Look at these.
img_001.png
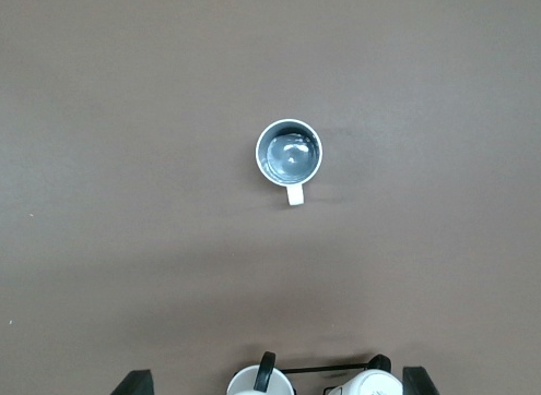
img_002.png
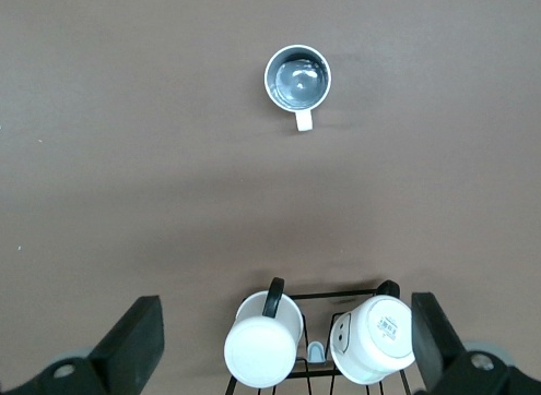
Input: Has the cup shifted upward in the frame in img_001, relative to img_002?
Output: no
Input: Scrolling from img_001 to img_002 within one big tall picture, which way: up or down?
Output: down
